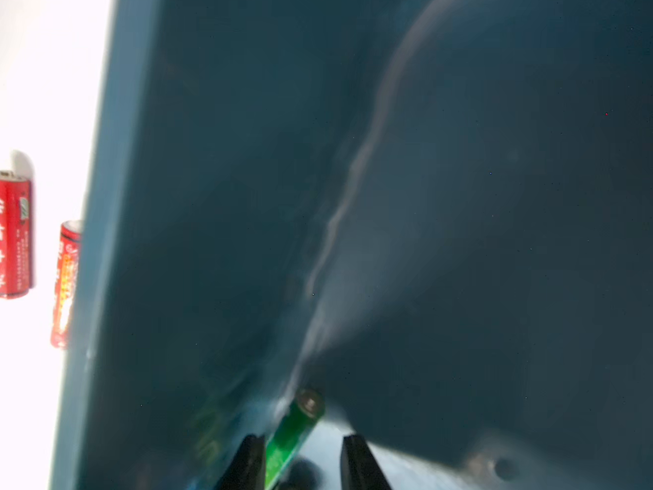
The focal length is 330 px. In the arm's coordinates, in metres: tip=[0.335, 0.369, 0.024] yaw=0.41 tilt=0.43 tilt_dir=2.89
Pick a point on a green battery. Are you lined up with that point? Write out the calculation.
Green battery: pixel (305, 413)
Going straight down, the gripper lands at: (302, 440)
Gap right in the picture ≈ 0.000 m
Gap up in the picture ≈ 0.009 m
Picture right, in the arm's axes = (cos(yaw), sin(yaw)) = (cos(0.41), sin(0.41)) = (0.917, 0.399)
Picture up, in the arm's axes = (-sin(yaw), cos(yaw)) = (-0.399, 0.917)
Move = gap right × picture right + gap up × picture up = 0.000 × (0.917, 0.399) + 0.009 × (-0.399, 0.917) = (-0.004, 0.008) m
New position = tip + move = (0.335, 0.369) + (-0.004, 0.008) = (0.331, 0.377) m
Length of the move = √((-0.004)² + 0.008²) = 0.009 m
Lined up (within 0.02 m)? 0.009 < 0.02, so yes
